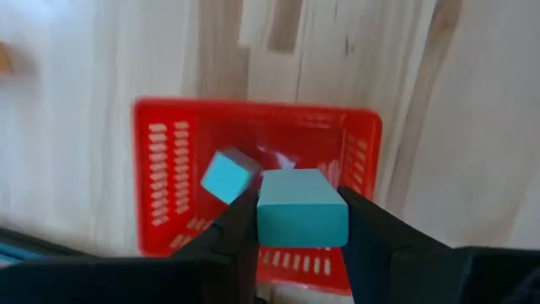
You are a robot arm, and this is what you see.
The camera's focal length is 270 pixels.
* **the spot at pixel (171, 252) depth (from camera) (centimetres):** 20.4
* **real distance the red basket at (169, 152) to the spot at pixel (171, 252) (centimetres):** 7.5
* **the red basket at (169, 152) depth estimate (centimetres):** 20.8
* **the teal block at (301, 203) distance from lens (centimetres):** 8.6
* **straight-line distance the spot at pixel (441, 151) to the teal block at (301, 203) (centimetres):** 15.9
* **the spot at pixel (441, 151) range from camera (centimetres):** 19.6
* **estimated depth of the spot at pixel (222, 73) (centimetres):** 21.9
